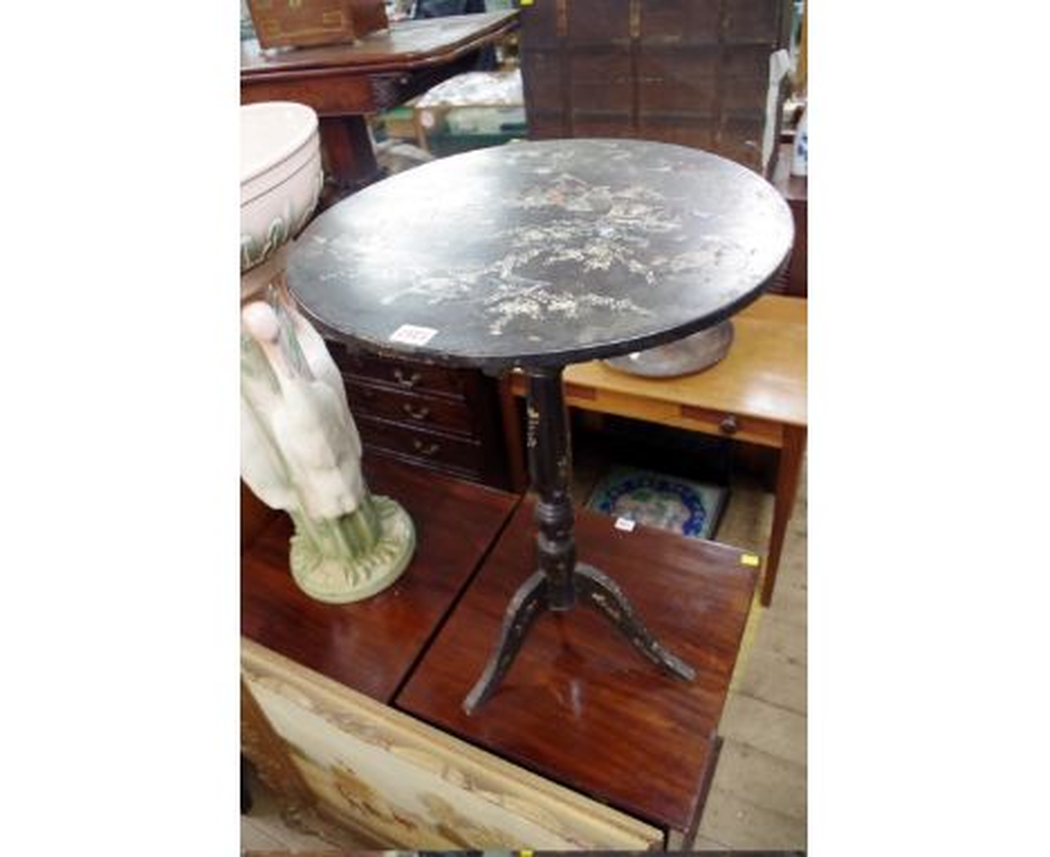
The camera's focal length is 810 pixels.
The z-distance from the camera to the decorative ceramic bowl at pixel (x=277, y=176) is 99 centimetres.
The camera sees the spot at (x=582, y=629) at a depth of 130 centimetres.
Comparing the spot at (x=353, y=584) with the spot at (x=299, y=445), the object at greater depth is the spot at (x=353, y=584).
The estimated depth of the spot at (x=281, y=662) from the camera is 129 centimetres.
